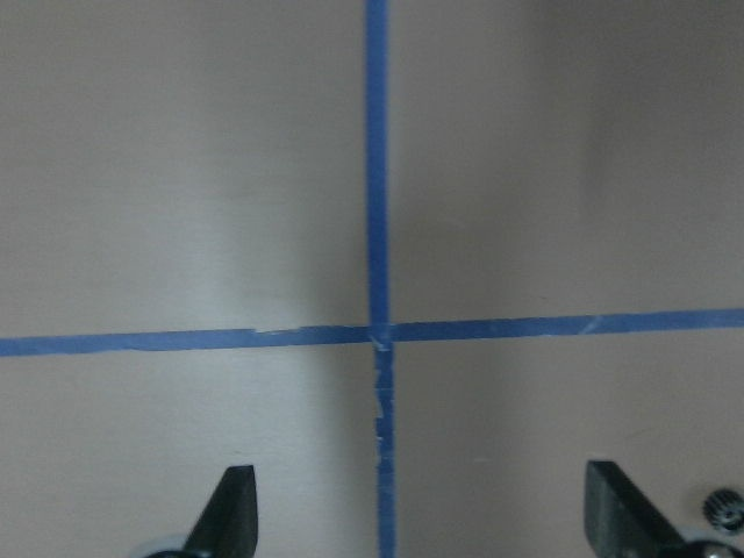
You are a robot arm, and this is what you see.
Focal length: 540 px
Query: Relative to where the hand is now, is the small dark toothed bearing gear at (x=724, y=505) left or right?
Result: right
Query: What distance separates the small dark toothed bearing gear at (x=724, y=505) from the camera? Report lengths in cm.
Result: 28.9
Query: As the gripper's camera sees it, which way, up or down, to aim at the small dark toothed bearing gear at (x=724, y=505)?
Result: down
